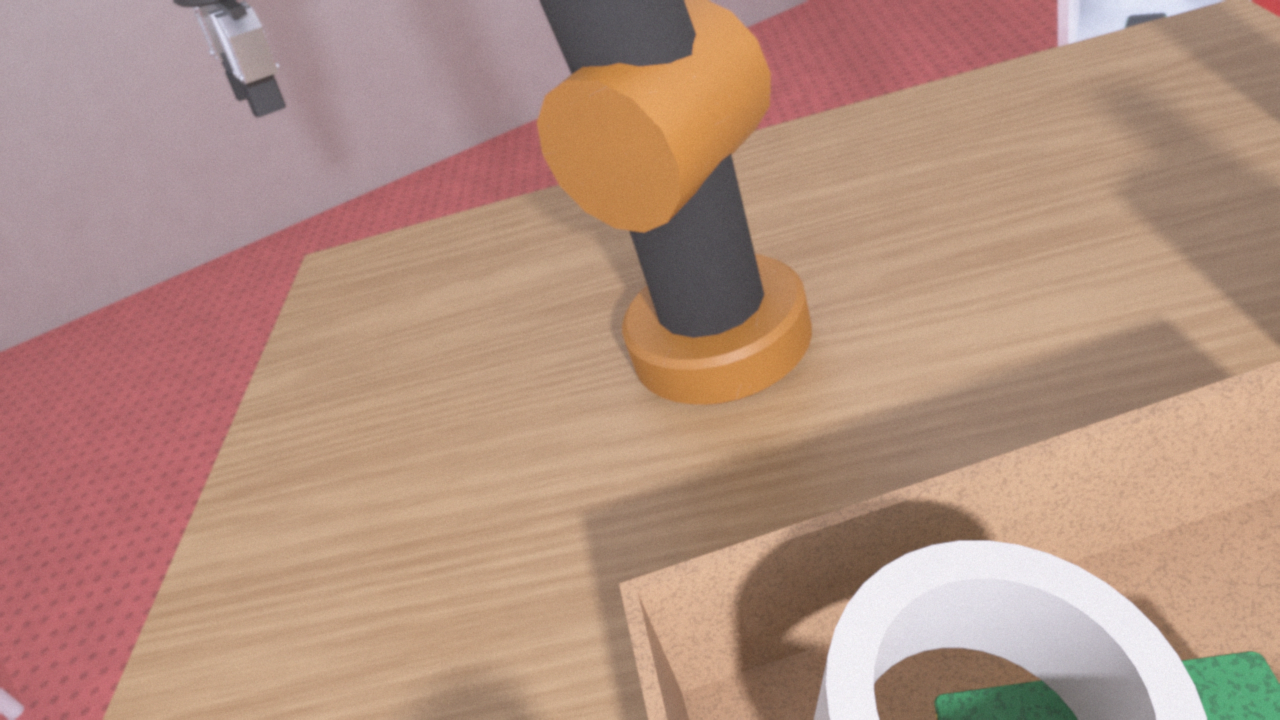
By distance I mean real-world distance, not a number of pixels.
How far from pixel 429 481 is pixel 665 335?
0.17 meters

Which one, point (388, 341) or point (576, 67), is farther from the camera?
point (388, 341)

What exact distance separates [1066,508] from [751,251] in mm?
225

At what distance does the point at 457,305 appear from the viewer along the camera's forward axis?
2.357 ft

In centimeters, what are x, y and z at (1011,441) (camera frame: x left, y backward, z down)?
(-18.5, -47.2, 4.1)

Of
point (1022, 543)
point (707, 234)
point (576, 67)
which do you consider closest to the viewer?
point (1022, 543)

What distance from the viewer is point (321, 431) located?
0.64 metres

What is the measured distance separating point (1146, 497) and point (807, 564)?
14.5 centimetres

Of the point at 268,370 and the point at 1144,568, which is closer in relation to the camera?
the point at 1144,568

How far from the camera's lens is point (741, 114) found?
485mm

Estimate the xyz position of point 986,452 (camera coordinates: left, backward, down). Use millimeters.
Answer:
(-172, -471, 46)

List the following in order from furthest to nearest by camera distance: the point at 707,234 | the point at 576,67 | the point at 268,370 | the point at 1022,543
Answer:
the point at 268,370 → the point at 707,234 → the point at 576,67 → the point at 1022,543

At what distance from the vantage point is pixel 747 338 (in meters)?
0.54

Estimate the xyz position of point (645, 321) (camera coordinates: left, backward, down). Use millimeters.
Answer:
(-3, -575, -23)

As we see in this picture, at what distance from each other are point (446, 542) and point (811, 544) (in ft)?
0.77

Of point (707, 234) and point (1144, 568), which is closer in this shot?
point (1144, 568)

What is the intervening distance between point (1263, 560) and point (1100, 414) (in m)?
0.10

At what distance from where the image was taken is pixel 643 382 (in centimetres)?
57.5

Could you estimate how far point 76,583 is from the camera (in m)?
1.90

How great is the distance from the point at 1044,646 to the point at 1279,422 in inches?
6.29

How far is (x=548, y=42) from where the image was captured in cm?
298.1

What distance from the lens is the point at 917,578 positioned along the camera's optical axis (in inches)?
11.48

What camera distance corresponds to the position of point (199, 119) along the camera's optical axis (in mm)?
2719
